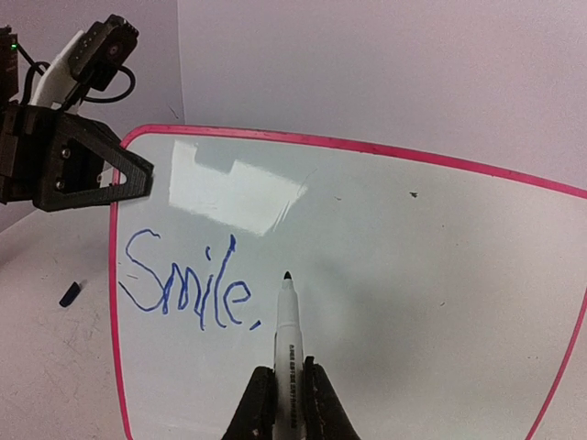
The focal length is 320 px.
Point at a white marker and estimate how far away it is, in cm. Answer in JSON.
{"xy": [286, 339], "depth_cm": 10.4}
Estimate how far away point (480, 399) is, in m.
0.170
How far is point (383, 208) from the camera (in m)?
0.168
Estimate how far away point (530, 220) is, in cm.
15.7
